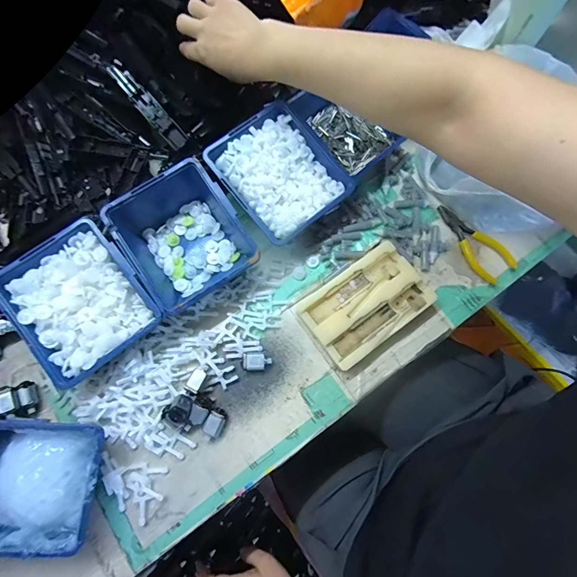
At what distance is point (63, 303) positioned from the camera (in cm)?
34.1

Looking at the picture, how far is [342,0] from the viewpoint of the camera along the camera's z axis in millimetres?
402

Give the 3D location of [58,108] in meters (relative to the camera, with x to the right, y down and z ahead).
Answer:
(-0.278, -0.217, 0.396)

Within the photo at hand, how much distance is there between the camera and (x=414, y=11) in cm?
49.4

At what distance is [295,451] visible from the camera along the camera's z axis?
35.1cm

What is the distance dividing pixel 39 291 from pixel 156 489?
0.238m

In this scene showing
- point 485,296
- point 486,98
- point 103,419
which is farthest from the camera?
point 485,296

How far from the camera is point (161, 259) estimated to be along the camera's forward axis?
39.6cm

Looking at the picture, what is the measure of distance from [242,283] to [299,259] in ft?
0.247

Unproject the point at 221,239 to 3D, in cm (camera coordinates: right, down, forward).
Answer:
(-8.3, -6.1, 40.8)

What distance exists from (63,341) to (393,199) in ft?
1.365

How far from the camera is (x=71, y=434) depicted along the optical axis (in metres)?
0.330

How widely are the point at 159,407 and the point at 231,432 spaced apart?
83 millimetres

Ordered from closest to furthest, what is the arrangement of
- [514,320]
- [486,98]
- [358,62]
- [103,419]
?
1. [486,98]
2. [358,62]
3. [103,419]
4. [514,320]

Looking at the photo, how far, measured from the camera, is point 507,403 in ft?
1.309

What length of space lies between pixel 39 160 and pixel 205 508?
0.454 m

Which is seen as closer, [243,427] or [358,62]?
[358,62]

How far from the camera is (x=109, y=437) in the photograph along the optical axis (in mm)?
351

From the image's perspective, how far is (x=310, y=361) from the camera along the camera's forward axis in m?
0.376

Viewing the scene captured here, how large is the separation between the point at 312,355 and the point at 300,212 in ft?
0.556

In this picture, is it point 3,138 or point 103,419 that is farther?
point 3,138

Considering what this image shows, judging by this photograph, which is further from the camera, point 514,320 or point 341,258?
point 514,320

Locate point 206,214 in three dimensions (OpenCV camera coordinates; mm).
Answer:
(-103, -93, 411)
